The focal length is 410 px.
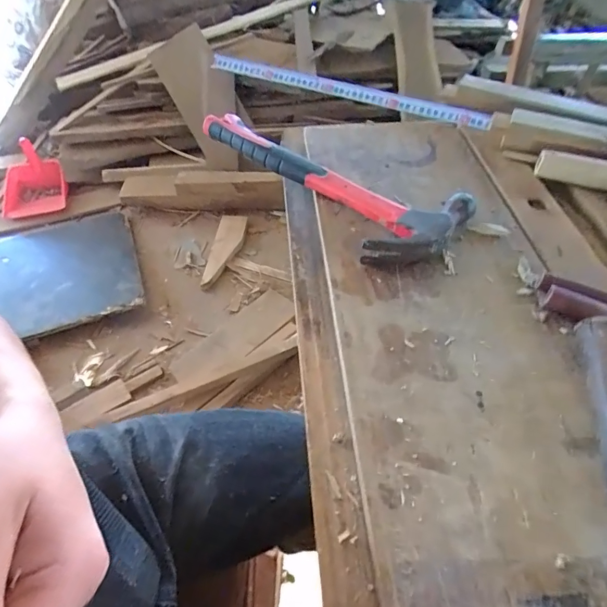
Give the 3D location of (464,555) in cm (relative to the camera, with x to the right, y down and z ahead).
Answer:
(9.3, 14.5, 23.8)

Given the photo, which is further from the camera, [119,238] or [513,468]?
[119,238]

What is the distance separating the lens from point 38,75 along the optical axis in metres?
2.239

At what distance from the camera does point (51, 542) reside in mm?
159

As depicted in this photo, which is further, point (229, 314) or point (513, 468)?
point (229, 314)

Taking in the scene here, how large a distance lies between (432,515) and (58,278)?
1725mm

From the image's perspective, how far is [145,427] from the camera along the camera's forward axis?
0.463 metres

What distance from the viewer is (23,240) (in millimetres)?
1762

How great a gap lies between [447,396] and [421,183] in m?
0.266

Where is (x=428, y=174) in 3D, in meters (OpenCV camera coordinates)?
(0.148, -0.153, 0.491)

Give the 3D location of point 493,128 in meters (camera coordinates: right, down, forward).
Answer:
(0.238, -0.220, 0.521)

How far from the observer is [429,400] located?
299 millimetres

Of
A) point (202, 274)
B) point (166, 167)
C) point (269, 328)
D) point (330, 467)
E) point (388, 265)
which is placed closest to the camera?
point (330, 467)

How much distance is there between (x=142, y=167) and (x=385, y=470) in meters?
1.856

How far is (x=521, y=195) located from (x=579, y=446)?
29.5 cm

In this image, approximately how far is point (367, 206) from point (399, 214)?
0.034m

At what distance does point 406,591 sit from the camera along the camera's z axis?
22.7cm

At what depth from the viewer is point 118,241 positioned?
1.660m

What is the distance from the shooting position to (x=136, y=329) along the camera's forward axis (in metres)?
1.417

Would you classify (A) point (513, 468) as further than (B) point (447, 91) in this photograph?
No

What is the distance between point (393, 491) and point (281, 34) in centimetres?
252.6

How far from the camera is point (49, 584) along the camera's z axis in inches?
6.03

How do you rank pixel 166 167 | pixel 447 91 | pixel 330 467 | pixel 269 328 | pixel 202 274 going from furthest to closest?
pixel 166 167, pixel 202 274, pixel 269 328, pixel 447 91, pixel 330 467
